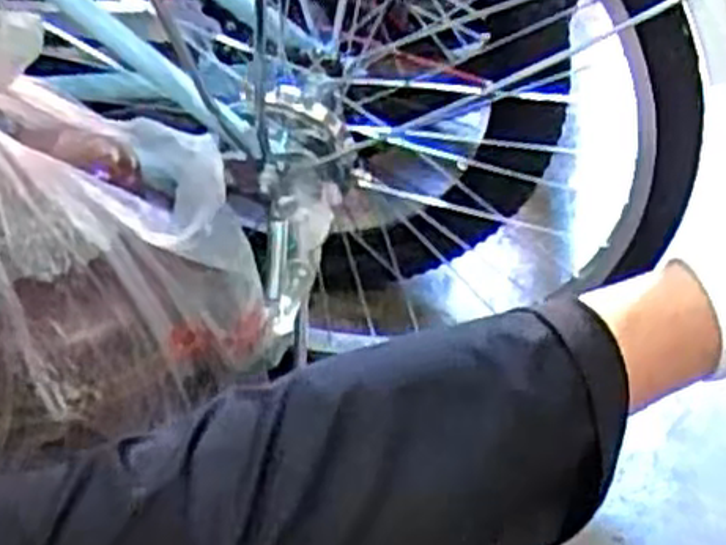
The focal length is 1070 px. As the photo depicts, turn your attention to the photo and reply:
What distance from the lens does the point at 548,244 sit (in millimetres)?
1134

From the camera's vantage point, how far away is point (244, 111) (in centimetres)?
74.0

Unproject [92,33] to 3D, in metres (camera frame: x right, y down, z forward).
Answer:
(-0.193, -0.170, 0.761)

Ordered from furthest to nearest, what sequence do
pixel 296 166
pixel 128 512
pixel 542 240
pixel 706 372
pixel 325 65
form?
pixel 542 240
pixel 325 65
pixel 296 166
pixel 706 372
pixel 128 512

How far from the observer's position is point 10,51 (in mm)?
648

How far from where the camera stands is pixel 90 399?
0.657 meters

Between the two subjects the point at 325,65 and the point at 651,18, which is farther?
the point at 325,65

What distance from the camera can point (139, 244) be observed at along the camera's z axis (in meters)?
0.655

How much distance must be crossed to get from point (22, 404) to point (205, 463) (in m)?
0.235

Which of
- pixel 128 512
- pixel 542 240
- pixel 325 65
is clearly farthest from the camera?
pixel 542 240

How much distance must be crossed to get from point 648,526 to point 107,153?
49.1cm

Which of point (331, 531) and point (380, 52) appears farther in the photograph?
point (380, 52)

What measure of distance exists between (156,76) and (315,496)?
389 mm

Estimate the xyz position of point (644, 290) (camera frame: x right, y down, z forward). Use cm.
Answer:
(15.8, 1.0, 59.3)

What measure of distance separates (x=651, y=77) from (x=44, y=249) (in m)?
0.398

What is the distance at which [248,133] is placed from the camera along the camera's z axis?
2.451 feet

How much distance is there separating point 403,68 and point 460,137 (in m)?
0.069

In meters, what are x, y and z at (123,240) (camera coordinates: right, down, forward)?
(-0.145, -0.020, 0.653)

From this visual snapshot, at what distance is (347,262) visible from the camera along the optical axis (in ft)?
3.440

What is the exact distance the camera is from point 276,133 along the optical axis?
74.4 centimetres

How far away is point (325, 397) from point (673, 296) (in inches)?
8.41

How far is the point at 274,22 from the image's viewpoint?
81.9 centimetres

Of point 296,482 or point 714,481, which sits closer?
point 296,482
